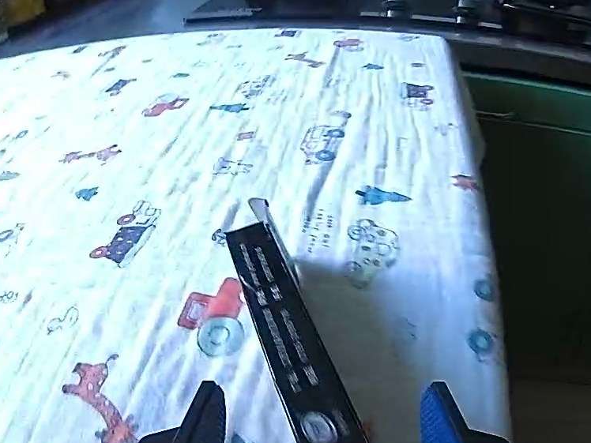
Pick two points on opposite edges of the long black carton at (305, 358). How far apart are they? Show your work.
True size ≈ 1.8 cm
Endpoints: (271, 372), (326, 351)
Apparent size = √((326 − 271)² + (372 − 351)²) = 59 px
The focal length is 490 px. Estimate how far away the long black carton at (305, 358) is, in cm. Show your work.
Depth = focal length × true size / apparent size = 490 × 1.8 / 59 = 14.9 cm
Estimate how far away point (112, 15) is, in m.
0.739
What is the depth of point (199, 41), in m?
0.517
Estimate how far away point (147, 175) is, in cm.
30.4
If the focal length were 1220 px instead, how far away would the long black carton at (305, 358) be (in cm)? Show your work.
Depth = focal length × true size / apparent size = 1220 × 1.8 / 59 = 37.2 cm
